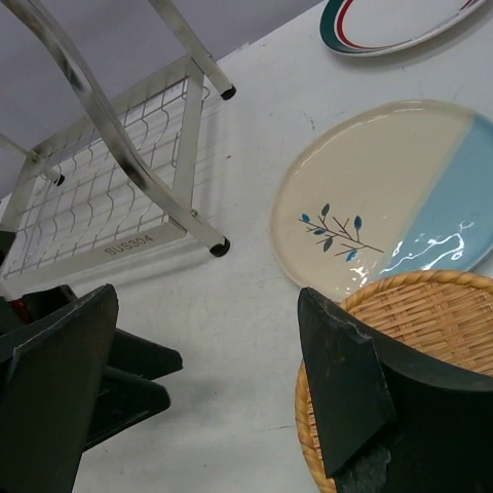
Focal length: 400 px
fingertip distance (the cream plate located at column 409, row 187)	26.1 cm
fingertip plane to the woven plate located at column 465, row 318	5.2 cm
the woven plate located at column 465, row 318 side-to-side offset	16.6 cm to the right
